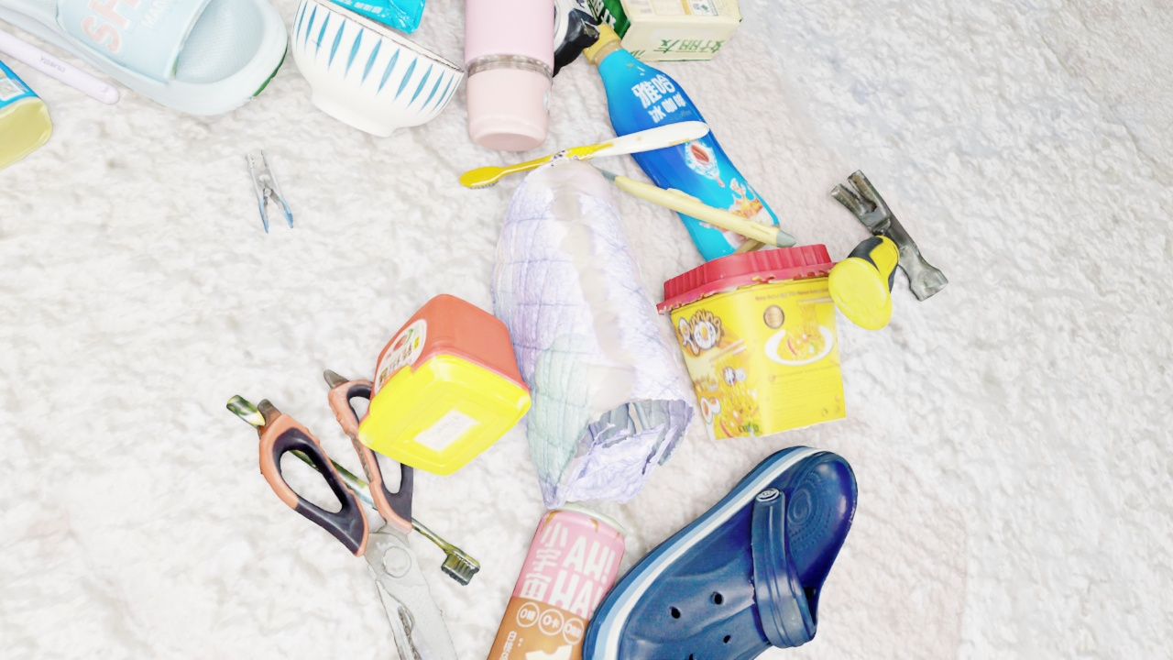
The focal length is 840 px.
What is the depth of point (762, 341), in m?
0.550
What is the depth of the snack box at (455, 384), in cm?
51.5
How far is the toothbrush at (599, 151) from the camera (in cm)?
62.8
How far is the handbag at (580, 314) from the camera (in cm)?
52.2
